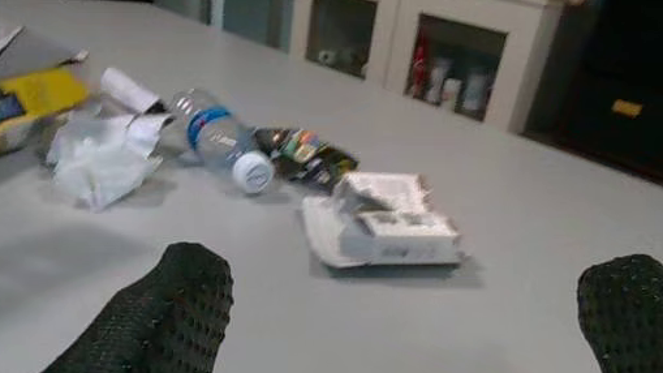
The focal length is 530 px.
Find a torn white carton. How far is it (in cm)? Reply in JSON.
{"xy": [378, 221], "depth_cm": 34.7}
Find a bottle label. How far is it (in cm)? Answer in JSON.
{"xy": [212, 114], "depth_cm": 44.0}
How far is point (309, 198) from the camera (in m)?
0.402
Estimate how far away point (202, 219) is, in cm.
37.3
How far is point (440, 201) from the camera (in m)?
0.473
